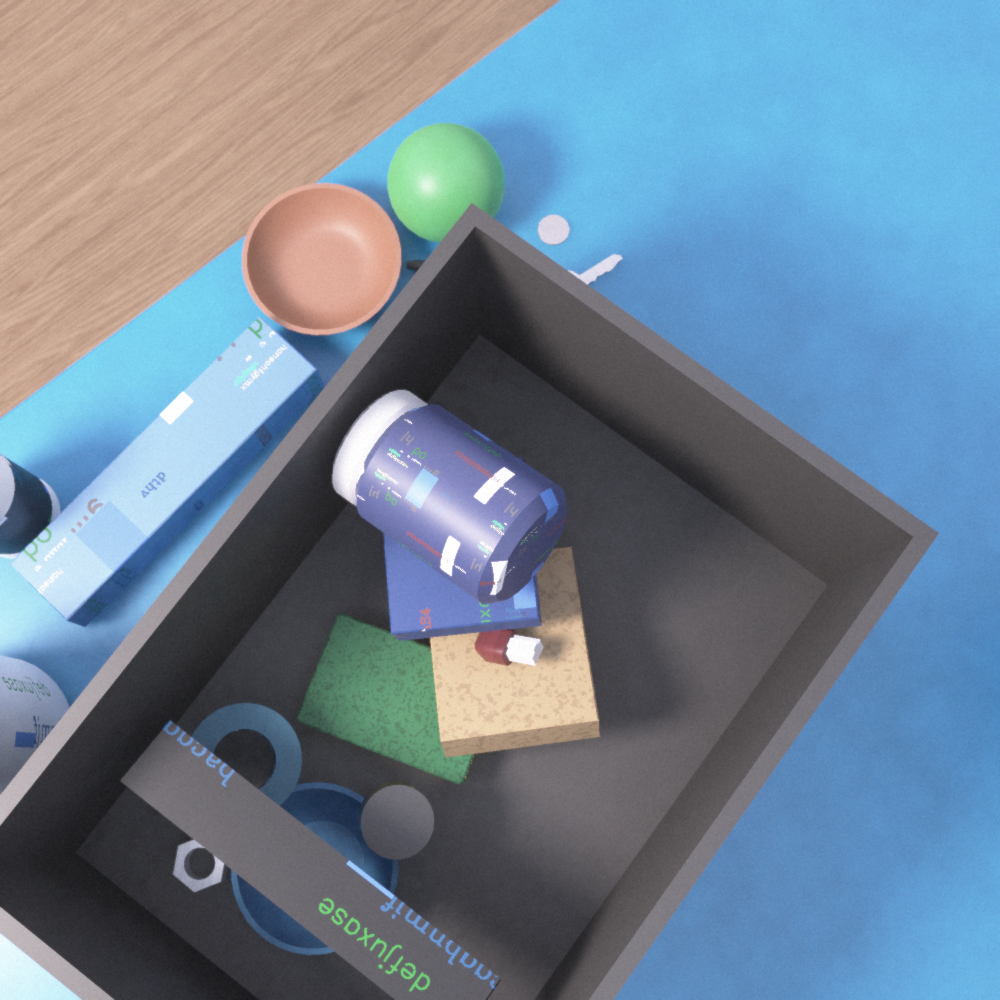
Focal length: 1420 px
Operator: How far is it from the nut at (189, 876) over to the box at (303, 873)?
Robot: The straight-line distance between the nut at (189, 876) and the box at (303, 873) is 12.9 cm.
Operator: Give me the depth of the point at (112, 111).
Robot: The z-distance from the camera to the point at (112, 111) is 159.2 cm.
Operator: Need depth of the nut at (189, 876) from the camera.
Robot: Measured from the camera, the nut at (189, 876) is 75.3 cm away.
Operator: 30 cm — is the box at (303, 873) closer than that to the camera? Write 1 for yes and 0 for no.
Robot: 0
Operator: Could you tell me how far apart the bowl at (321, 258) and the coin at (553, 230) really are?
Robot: The coin at (553, 230) lies at a distance from the bowl at (321, 258) of about 13.7 cm.
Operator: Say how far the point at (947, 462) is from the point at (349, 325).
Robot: The distance separating the point at (947, 462) and the point at (349, 325) is roughly 34.9 cm.
